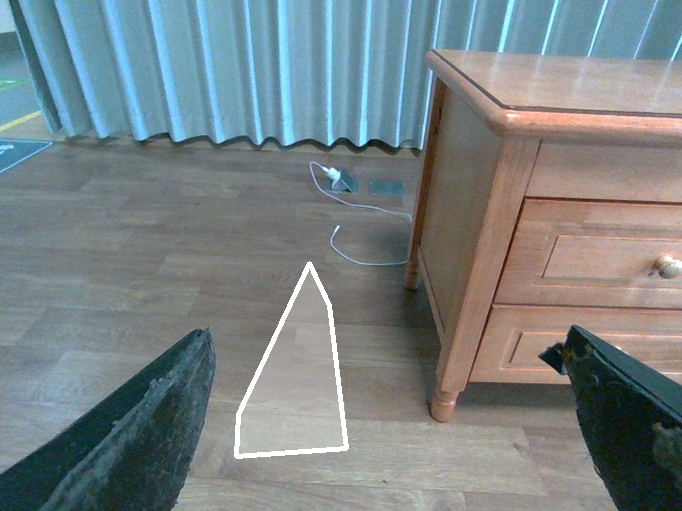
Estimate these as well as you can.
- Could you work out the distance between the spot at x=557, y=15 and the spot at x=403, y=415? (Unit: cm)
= 145.6
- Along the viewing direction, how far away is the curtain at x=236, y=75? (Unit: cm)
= 162.7
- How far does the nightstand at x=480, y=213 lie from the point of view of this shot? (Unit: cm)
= 47.6
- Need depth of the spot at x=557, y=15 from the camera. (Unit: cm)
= 142.9
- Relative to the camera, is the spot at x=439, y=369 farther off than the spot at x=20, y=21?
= No.
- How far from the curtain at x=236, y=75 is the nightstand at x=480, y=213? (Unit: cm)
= 144.1
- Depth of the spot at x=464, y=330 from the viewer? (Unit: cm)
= 55.8
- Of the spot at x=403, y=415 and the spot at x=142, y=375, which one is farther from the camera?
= spot at x=403, y=415
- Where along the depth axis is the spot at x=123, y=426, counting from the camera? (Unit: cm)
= 6.7
